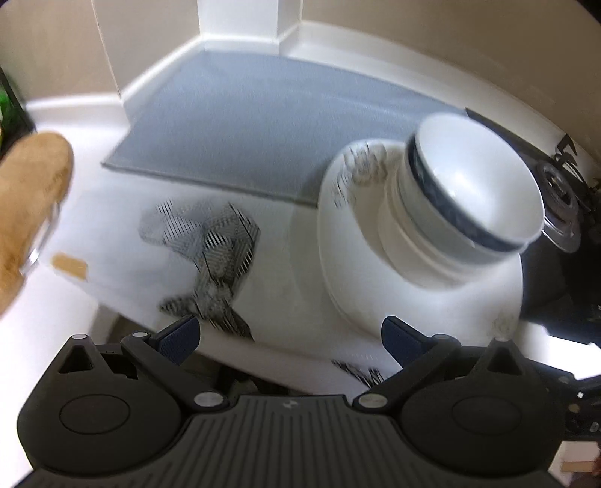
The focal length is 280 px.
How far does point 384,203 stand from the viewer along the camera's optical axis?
23.1 centimetres

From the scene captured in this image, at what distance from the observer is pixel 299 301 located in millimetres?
229

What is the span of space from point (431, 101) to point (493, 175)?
0.988ft

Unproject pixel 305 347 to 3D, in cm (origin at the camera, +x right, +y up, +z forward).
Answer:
(1.0, -7.3, 21.3)

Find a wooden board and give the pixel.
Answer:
(29, 195)

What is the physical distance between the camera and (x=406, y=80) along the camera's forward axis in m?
0.420

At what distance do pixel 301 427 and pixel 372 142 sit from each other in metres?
0.264

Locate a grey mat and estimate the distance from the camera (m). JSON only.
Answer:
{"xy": [262, 127], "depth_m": 0.320}

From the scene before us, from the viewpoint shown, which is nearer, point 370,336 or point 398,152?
point 370,336

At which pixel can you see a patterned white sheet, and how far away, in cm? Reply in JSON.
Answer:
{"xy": [203, 244], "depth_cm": 24.6}

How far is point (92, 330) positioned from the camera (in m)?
0.204

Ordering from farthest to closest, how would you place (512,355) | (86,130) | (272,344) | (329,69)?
(329,69) > (86,130) > (272,344) > (512,355)

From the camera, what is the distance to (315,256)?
24.8 cm

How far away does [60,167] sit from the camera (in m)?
0.273

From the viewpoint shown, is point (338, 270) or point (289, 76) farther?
point (289, 76)

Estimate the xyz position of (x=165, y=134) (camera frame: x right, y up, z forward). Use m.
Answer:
(-0.163, 0.153, 0.306)

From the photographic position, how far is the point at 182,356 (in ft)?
0.373

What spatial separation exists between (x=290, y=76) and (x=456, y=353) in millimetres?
436

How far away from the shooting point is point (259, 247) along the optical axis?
0.248 metres

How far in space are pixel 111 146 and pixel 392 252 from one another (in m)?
0.374

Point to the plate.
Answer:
(375, 285)
